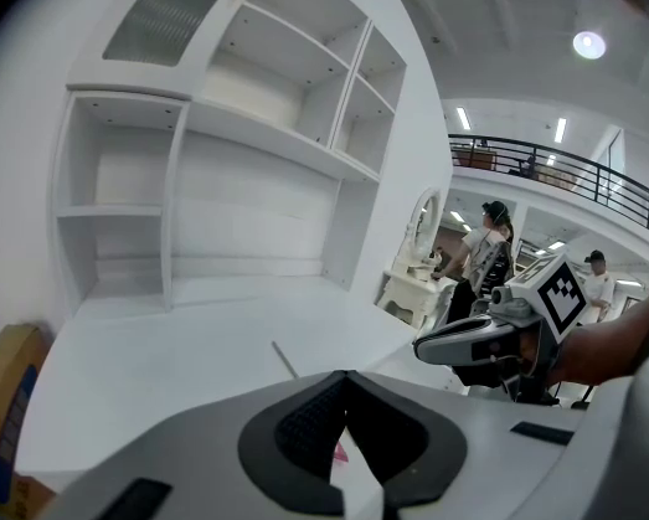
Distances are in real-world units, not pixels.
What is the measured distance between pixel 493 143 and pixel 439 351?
5.347 metres

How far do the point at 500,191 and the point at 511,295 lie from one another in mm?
4378

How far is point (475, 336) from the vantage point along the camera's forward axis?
0.460 ft

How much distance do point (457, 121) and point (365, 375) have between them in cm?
598.6

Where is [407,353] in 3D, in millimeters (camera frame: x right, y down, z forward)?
(302, 339, 594)

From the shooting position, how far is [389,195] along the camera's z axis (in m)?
1.243

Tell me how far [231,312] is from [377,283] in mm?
1250

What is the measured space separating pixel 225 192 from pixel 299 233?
14.52 inches

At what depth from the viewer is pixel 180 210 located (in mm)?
561

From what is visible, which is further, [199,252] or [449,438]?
[199,252]

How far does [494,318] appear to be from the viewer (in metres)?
0.160

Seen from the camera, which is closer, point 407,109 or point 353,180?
point 353,180

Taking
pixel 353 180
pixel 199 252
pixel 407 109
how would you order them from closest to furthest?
pixel 199 252, pixel 353 180, pixel 407 109

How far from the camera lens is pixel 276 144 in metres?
0.581

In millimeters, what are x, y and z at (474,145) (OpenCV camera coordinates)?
(3323, -2727, 3222)

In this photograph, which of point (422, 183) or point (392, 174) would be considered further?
point (422, 183)

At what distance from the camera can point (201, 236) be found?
0.630m

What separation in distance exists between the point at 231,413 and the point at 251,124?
597 millimetres

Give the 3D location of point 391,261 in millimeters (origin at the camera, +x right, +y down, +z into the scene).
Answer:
(578, 5, 1561)

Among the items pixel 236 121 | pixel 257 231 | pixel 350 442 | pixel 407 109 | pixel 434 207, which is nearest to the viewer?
pixel 350 442

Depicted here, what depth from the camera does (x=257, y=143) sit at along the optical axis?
0.595 m

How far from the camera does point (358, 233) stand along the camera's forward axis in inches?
33.33

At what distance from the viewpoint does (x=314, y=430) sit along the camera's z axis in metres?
0.063
